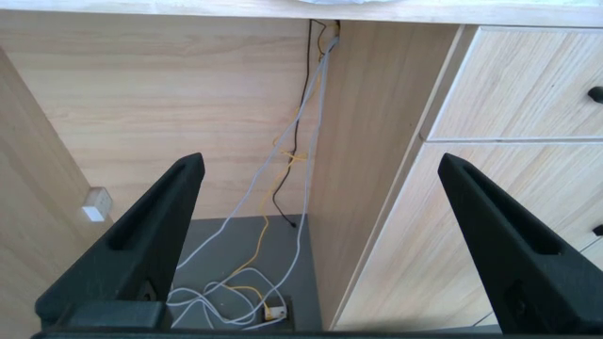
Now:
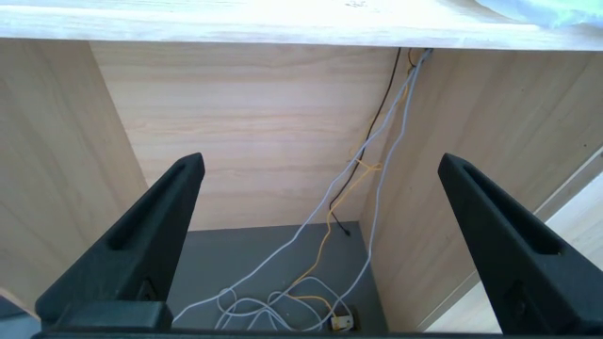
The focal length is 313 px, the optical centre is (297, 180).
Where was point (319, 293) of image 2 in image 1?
[255, 283]
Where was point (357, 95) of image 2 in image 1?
[278, 85]
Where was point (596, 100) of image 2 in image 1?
[416, 78]
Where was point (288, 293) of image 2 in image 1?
[225, 283]
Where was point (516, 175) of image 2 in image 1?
[379, 159]
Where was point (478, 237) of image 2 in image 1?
on the gripper
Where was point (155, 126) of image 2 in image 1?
[79, 115]
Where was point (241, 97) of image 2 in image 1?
[159, 86]
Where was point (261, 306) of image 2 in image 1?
[195, 296]
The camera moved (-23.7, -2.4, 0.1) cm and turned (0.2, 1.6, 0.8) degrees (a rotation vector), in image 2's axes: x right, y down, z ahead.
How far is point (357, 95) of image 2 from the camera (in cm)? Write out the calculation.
In image 1: (278, 85)
Lens distortion: small
Corrected for the turn = (278, 85) rotated by (-0.2, -1.6, -0.8) degrees = (268, 86)
Parallax in x = 268 − 357 = -89 px
Pixels from centre = 268 − 297 = -29 px
Depth = (focal length × move right − pixels from centre × move ahead) ÷ parallax = (313 × (-23.7) − (-29) × 0.1) ÷ (-89) = (-7418.1 − (-2.9)) ÷ (-89) = -7415.2 ÷ (-89) = 83.3 cm
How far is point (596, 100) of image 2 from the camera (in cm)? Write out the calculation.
In image 1: (416, 78)
Lens distortion: small
Corrected for the turn = (416, 78) rotated by (-0.2, -1.6, -0.8) degrees = (405, 79)
Parallax in x = 405 − 596 = -191 px
Pixels from centre = 405 − 297 = 108 px
Depth = (focal length × move right − pixels from centre × move ahead) ÷ parallax = (313 × (-23.7) − 108 × 0.1) ÷ (-191) = (-7418.1 − 10.8) ÷ (-191) = -7428.9 ÷ (-191) = 38.9 cm
